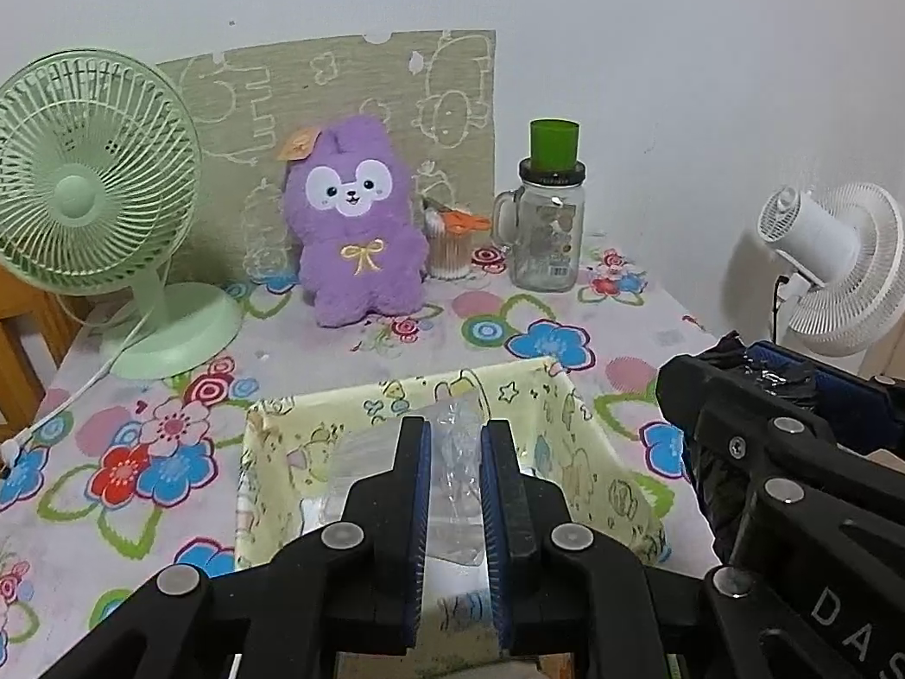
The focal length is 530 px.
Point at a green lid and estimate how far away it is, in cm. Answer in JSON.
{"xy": [550, 137], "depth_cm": 52.1}
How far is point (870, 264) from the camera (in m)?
0.60
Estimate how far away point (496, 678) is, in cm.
21.2
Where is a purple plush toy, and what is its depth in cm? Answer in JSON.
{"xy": [363, 263], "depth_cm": 52.6}
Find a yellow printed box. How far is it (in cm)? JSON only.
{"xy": [291, 434], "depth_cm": 30.9}
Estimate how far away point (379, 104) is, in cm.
58.3
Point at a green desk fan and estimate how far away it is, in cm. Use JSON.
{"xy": [85, 157], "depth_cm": 32.3}
